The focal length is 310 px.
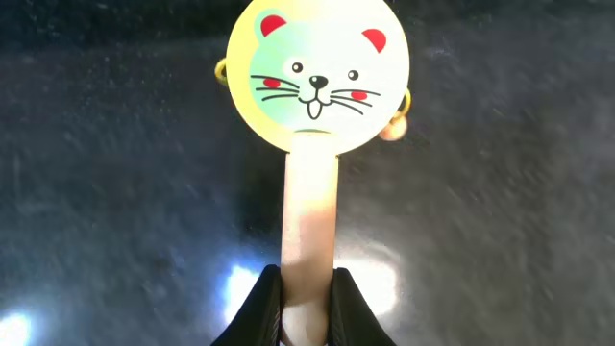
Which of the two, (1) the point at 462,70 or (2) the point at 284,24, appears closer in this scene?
(2) the point at 284,24

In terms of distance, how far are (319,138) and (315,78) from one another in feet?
0.06

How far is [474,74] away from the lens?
207 millimetres

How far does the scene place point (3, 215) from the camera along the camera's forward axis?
0.20 metres

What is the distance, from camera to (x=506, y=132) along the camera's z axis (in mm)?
211

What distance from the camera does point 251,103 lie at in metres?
0.09

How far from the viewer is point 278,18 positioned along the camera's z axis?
0.09m

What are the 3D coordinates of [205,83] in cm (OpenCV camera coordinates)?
(-6.5, -5.9, 19.8)

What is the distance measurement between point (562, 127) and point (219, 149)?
233mm

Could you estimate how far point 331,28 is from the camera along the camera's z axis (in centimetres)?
8.6

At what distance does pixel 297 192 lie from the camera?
0.290 feet

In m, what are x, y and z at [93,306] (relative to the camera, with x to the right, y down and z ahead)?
(-0.140, 0.085, 0.204)

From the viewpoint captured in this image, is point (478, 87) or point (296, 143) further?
point (478, 87)

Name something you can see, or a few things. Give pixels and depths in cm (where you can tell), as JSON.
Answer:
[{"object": "cat-faced rattle", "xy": [317, 71], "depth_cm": 8.8}, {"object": "black table", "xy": [97, 193]}]

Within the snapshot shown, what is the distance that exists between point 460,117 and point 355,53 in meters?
0.15

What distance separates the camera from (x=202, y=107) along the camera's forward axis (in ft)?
0.65

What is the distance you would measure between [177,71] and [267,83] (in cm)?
13.5
